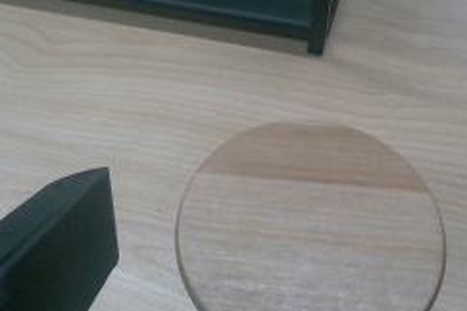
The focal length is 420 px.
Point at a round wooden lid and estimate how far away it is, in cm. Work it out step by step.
Pixel: (310, 235)
Edges: (177, 245), (442, 245)
Size in the image = 442 - 177 = 265 px
Real size ~ 6.4 cm
Distance = focal length * real size / size in the image = 420 * 6.4 / 265 = 10.1 cm
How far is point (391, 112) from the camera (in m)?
0.239
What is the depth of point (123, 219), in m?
0.202
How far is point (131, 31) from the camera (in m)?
0.284
